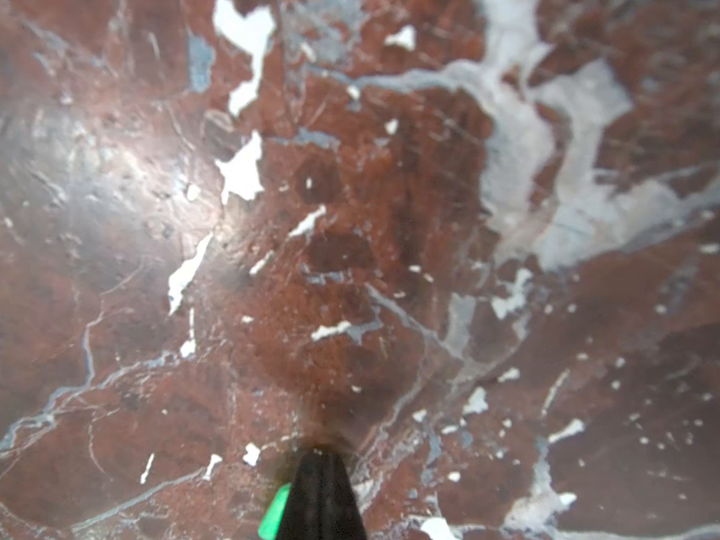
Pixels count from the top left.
the spot at pixel (410, 215) depth (from camera) = 8 cm.
nearer of the spot at pixel (587, 530) and the spot at pixel (702, 251) = The spot at pixel (702, 251).
the spot at pixel (477, 483) vs the spot at pixel (8, 45) nearer = The spot at pixel (8, 45).
